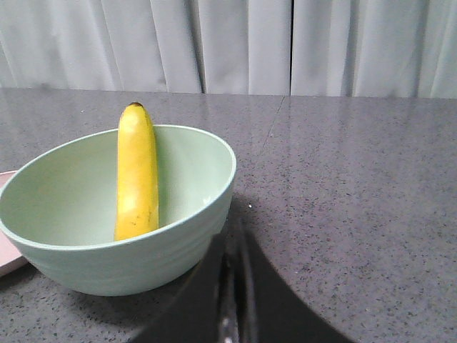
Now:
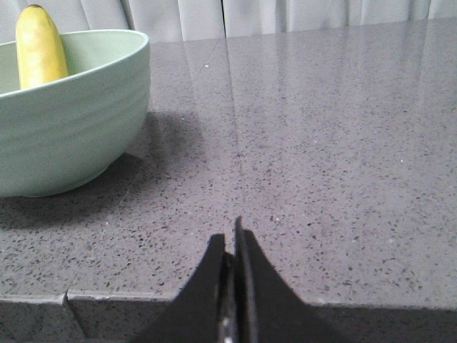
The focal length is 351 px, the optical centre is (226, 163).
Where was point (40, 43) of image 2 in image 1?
[138, 141]
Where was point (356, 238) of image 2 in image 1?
out of view
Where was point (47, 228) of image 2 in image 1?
[133, 328]
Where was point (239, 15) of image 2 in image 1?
[306, 77]
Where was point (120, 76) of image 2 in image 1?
[212, 211]
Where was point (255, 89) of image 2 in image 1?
[319, 176]
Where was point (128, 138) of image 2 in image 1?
hidden
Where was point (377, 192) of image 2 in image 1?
out of view
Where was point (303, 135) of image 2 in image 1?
[367, 252]
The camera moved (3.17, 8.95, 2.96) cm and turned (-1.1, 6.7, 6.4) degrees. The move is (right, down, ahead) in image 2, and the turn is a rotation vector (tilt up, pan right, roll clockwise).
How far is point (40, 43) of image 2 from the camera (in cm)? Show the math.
In image 1: (138, 141)
Lens distortion: small
Corrected for the turn = (138, 141) rotated by (1.1, -6.7, -6.4) degrees = (90, 146)
Parallax in y = 146 − 43 = 103 px
Pixels from centre = 146 − 163 = -17 px
Depth = (focal length × move down − pixels from centre × move ahead) / parallax = (351 × 8.95 − (-17) × 2.96) / 103 = (3141.45 − (-50.32)) / 103 = 3191.77 / 103 = 31.0 cm
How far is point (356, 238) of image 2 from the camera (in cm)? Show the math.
In image 1: out of view, so can't triangulate
Estimated depth ≈ 20.2 cm
